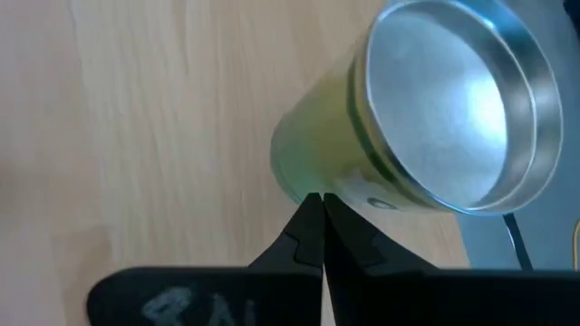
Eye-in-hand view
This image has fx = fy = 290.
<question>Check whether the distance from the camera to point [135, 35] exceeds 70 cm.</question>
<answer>Nope.</answer>
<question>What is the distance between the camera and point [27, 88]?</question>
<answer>26.2 cm.</answer>
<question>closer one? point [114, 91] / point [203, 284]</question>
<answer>Point [203, 284].</answer>
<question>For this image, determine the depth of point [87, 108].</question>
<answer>27.3 cm.</answer>
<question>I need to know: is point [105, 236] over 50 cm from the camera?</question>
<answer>Nope.</answer>
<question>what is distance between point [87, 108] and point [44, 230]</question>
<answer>11.4 cm.</answer>
